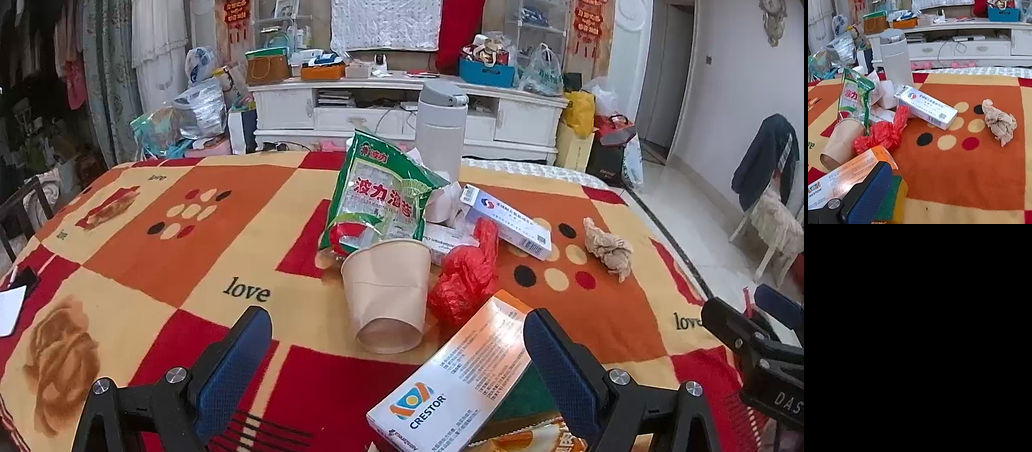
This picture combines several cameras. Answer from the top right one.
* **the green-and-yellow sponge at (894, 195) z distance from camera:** 21.3 cm.
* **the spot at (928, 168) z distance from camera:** 27.3 cm.
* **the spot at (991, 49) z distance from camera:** 158.6 cm.
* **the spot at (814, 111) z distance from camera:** 52.3 cm.
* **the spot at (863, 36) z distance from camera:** 211.0 cm.
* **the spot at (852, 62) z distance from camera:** 213.0 cm.
